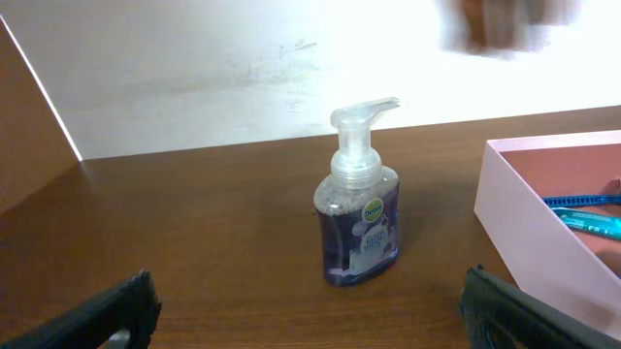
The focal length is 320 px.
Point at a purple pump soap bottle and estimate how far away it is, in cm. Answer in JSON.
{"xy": [359, 209], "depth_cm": 25.7}
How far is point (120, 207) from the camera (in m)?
0.49
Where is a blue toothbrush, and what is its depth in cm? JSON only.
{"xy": [582, 202], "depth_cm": 34.0}
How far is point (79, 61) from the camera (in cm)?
58.3
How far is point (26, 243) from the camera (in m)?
0.44
